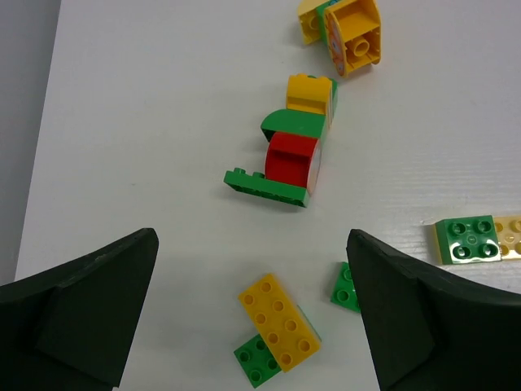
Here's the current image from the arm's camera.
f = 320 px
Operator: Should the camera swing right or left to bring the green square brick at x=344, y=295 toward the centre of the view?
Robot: Right.
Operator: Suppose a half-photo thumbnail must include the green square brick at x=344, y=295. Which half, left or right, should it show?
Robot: Right.
